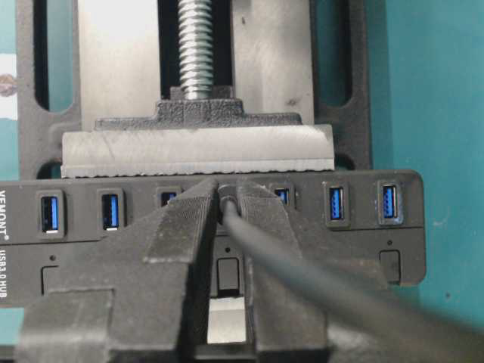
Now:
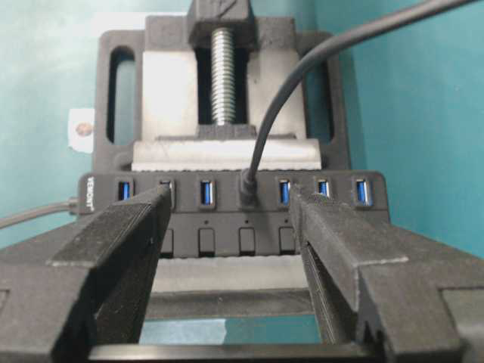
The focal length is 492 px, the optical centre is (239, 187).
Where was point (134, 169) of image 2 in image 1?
[65, 174]
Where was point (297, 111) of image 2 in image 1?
[302, 67]
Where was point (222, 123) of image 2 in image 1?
[194, 96]
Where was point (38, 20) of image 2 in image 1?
out of view
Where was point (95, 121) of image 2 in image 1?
[18, 75]
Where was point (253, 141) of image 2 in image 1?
[238, 126]
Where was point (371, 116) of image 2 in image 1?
[403, 63]
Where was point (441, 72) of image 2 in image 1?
out of view
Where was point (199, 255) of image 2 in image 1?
hidden
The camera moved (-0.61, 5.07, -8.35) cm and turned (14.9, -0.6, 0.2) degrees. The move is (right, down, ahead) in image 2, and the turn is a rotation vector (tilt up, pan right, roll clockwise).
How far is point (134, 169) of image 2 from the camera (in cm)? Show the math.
Match in image 1: (65, 174)
Lens distortion: small
Without the rotation = (65, 174) rotated by (-14.9, 0.6, -0.2) degrees = (66, 305)
Disparity in y = 305 - 169 = 136 px
Pixels from centre = 305 - 187 = 118 px
Depth = (focal length * move down - pixels from centre * move ahead) / disparity = (492 * 5.07 - 118 * (-8.35)) / 136 = (2494.44 - (-985.3)) / 136 = 3479.74 / 136 = 25.6 cm
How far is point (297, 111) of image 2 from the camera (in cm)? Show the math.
Match in image 1: (302, 67)
Lens distortion: small
Without the rotation = (302, 67) rotated by (-14.9, 0.6, -0.2) degrees = (305, 197)
Disparity in y = 197 - 111 = 86 px
Pixels from centre = 197 - 187 = 10 px
Depth = (focal length * move down - pixels from centre * move ahead) / disparity = (492 * 5.07 - 10 * (-8.35)) / 86 = (2494.44 - (-83.5)) / 86 = 2577.94 / 86 = 30.0 cm
